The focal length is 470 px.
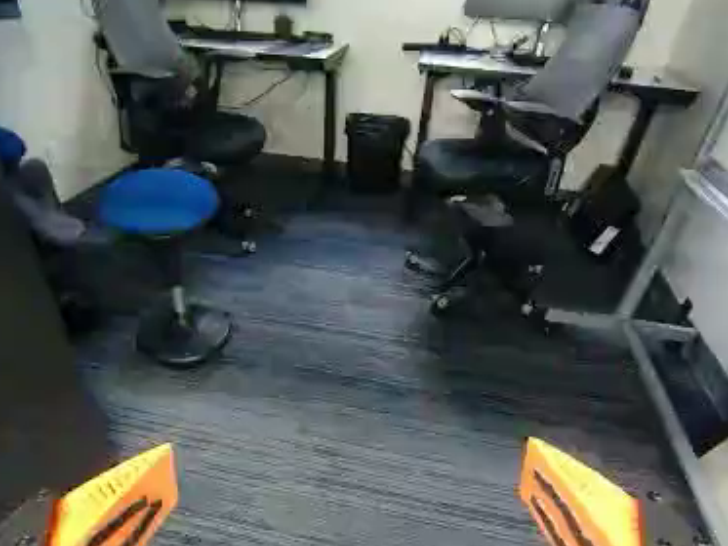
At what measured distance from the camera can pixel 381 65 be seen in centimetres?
284.4

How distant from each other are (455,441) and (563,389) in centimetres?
46.8

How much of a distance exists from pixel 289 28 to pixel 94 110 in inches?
45.12

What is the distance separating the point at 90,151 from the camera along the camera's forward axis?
8.420 ft

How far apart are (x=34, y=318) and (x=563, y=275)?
2.113 m

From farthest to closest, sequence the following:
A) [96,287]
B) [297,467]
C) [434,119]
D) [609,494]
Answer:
[434,119], [96,287], [297,467], [609,494]

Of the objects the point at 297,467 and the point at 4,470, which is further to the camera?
the point at 297,467

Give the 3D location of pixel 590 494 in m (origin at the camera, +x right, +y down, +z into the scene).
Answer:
(0.069, 0.068, 0.137)

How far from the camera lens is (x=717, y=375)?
5.239ft

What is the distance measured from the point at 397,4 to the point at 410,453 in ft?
7.746

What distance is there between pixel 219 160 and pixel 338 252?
67.2cm

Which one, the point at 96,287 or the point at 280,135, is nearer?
the point at 96,287

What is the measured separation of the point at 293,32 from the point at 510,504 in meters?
2.684

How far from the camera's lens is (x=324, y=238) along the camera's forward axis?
2.379 metres

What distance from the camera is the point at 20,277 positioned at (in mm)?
732

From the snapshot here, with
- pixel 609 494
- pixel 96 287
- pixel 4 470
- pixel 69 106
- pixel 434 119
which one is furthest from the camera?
pixel 434 119

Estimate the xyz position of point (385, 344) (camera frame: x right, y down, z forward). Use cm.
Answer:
(7.6, 26.4, 169.5)

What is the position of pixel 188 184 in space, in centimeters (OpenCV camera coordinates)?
(-50.4, -24.8, 136.5)

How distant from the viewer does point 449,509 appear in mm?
1125

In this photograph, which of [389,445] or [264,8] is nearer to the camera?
[389,445]

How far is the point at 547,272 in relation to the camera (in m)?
2.267

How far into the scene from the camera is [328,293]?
1964mm

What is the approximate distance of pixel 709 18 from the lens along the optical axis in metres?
2.275
